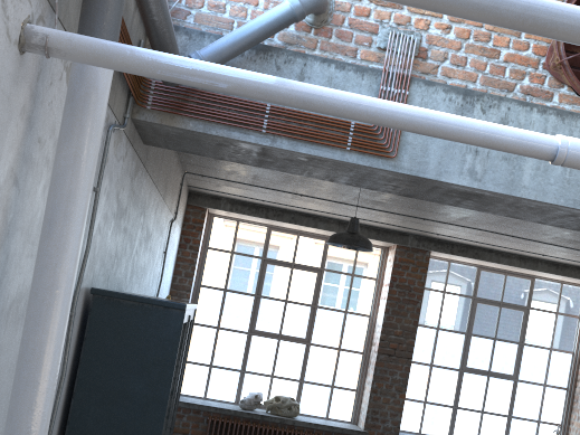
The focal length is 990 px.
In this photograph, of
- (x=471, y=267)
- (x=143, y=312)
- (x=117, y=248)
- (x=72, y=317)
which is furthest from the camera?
(x=471, y=267)

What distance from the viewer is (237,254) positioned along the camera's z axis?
1569 centimetres

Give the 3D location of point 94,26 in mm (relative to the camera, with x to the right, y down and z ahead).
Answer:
(-698, -684, 3679)

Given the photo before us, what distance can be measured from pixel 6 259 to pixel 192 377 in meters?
11.9

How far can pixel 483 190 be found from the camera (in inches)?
267

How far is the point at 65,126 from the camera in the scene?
3660mm

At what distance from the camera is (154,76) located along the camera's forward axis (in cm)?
347

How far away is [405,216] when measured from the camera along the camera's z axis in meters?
13.0

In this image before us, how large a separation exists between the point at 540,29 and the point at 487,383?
14.1m

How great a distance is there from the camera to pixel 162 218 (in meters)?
10.9

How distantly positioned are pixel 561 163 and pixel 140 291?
22.2ft

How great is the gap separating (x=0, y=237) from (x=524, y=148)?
1903 millimetres

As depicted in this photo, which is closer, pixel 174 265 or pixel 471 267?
pixel 174 265

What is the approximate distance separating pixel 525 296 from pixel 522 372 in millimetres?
1246

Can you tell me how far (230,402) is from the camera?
15504 mm

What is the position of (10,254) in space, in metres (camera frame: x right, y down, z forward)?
(-1.05, 0.14, 3.86)

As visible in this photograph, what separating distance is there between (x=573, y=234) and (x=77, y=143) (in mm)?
8991

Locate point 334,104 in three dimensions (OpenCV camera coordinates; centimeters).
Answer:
(16, -39, 348)

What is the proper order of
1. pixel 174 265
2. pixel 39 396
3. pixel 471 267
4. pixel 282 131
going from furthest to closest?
pixel 471 267 → pixel 174 265 → pixel 282 131 → pixel 39 396

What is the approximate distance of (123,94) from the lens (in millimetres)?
6107

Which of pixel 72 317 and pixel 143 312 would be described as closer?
pixel 72 317

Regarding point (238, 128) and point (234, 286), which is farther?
point (234, 286)

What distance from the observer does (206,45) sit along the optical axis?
22.0ft
